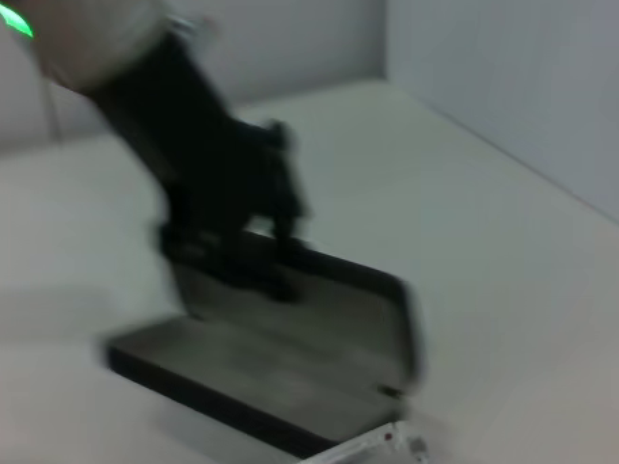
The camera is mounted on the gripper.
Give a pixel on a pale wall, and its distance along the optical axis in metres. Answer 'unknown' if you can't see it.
(534,68), 0.711 metres
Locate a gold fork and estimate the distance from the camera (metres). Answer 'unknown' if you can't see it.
unknown
